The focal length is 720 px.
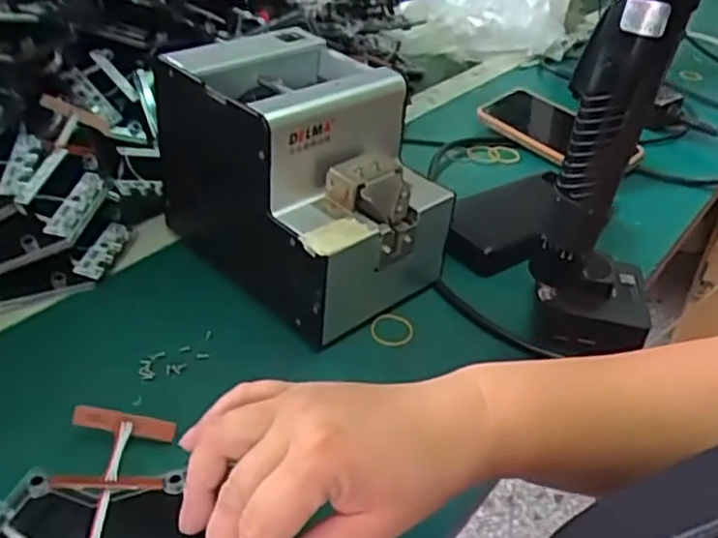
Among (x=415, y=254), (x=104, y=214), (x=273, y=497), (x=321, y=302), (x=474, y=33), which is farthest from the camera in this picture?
(x=474, y=33)

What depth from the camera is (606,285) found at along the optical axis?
1.619ft

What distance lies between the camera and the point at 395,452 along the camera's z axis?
0.972ft

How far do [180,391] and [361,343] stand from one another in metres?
0.124

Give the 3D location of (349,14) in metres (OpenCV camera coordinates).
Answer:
(-0.011, -0.317, 0.896)

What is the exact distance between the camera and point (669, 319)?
4.700 ft

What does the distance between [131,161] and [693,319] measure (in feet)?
3.969

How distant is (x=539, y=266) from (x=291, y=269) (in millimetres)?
158

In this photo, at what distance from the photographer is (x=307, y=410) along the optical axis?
307 mm

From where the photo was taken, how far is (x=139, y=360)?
0.458 meters

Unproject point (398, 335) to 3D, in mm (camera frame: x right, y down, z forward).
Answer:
(27, 46, 500)

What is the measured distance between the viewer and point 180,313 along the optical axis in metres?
0.497

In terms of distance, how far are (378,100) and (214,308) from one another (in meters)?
0.184

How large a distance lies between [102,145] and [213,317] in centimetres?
20.1

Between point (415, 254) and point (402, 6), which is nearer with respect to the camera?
point (415, 254)

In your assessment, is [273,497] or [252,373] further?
[252,373]

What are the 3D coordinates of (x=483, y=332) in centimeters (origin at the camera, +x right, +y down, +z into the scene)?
(8.8, 4.5, 51.2)

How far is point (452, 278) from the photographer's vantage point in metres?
0.549

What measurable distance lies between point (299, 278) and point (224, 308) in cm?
7.8

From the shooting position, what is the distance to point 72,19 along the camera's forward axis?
25.03 inches

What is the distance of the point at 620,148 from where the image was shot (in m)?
0.406

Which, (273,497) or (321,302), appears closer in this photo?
(273,497)

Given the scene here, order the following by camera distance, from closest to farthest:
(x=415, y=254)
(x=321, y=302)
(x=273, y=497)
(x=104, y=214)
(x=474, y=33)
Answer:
1. (x=273, y=497)
2. (x=321, y=302)
3. (x=415, y=254)
4. (x=104, y=214)
5. (x=474, y=33)
